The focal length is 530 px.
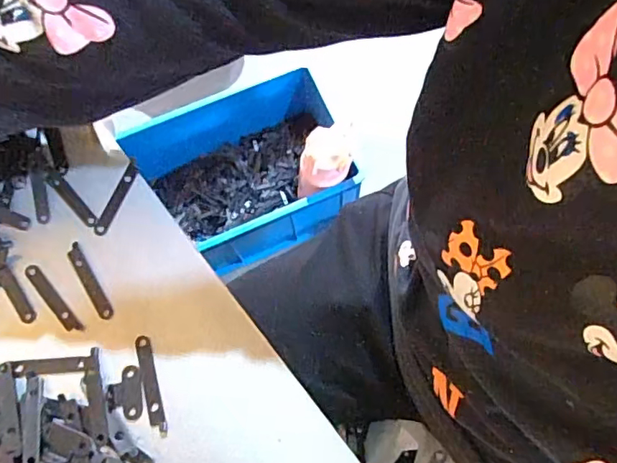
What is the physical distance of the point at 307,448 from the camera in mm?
286

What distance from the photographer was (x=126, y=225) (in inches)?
13.04

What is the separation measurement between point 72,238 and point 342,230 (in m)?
0.255

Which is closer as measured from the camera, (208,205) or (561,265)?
(561,265)

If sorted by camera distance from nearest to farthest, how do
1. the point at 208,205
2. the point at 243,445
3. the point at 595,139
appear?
the point at 595,139 → the point at 243,445 → the point at 208,205

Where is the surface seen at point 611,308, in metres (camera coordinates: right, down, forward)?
(0.118, 0.030, 0.206)

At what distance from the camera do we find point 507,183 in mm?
226

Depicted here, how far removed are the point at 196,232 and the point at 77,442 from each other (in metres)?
0.910

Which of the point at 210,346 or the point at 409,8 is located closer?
the point at 409,8

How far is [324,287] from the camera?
481mm

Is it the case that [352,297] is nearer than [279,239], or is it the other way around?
[352,297]

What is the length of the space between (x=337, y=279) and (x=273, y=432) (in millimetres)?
211

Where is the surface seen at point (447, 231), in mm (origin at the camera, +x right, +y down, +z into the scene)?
(69, 0, 264)

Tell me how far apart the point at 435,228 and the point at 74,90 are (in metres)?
0.205

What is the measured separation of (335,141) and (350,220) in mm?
459

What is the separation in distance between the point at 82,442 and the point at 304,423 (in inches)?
4.74

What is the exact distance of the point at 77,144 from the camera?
0.351 m

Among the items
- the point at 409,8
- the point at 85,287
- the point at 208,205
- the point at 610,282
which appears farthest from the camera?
the point at 208,205

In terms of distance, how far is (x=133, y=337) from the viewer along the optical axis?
0.309 metres

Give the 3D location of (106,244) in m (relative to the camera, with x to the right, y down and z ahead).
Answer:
(-0.126, 0.008, 0.330)

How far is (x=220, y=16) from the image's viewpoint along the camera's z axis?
0.771ft

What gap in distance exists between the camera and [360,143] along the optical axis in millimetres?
966

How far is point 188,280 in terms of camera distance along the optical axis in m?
0.317
